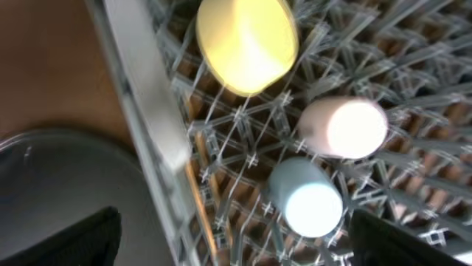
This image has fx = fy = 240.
Is the tool tip left of the plate located at <66, 195>? No.
In gripper-forward terms, how far away is the plate located at <66, 195> from the tips, in cm? Write numbers in words. Twenty-two centimetres.
